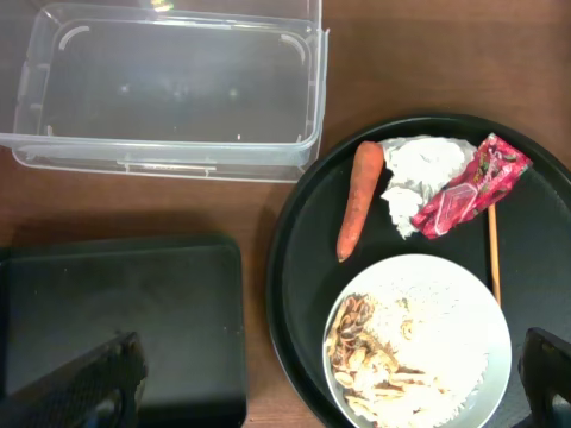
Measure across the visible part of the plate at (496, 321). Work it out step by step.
True size ≈ 18.7 cm
Edges: (322, 341), (509, 341)
Size in the image = 509 - 322 = 187 px
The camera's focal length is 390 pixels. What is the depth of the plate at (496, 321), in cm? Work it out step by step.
Depth = focal length · true size / size in the image = 390 · 18.7 / 187 = 39.0 cm
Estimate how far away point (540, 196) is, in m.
0.427
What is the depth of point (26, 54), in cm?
41.5
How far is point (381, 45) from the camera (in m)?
0.453
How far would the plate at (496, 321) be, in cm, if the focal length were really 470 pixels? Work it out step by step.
Depth = focal length · true size / size in the image = 470 · 18.7 / 187 = 47.0 cm
